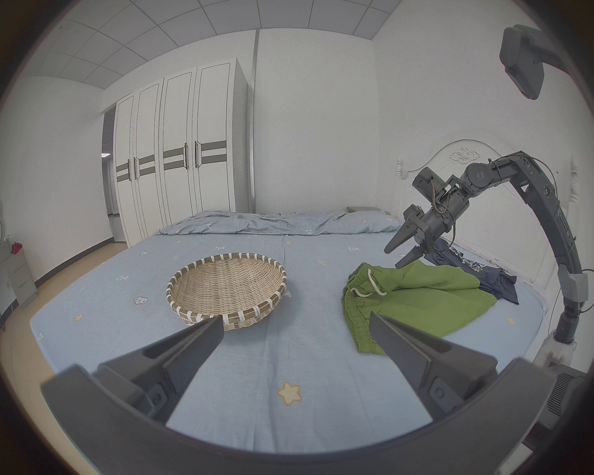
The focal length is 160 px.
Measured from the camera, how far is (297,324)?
316mm

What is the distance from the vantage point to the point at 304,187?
1855mm

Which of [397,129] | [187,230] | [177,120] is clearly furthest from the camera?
[397,129]

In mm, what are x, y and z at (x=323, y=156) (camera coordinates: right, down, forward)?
(305, -954, 1754)

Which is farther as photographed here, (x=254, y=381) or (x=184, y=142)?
(x=184, y=142)

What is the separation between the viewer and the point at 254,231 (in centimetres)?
89.7

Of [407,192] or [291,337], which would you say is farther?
[407,192]

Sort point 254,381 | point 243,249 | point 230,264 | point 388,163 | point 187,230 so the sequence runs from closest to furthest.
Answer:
point 254,381
point 230,264
point 243,249
point 187,230
point 388,163

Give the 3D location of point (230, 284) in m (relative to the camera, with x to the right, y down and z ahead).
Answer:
(-0.192, 0.135, 0.432)

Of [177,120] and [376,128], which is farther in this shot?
[376,128]

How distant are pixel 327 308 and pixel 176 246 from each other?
77.8 centimetres

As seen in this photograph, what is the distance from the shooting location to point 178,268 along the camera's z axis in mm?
508

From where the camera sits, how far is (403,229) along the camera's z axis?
26.7 cm

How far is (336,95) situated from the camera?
150.1 centimetres

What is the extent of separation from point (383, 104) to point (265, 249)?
6.969 ft

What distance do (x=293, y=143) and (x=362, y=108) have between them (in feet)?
3.287

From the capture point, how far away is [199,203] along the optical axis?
133.4 cm

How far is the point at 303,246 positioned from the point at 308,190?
51.03 inches

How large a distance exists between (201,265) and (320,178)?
5.615 feet

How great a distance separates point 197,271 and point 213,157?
1.214 m

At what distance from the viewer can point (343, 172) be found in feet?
5.978

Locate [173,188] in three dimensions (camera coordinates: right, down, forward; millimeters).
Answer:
(-1178, -469, 1258)

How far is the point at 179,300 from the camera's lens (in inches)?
11.95
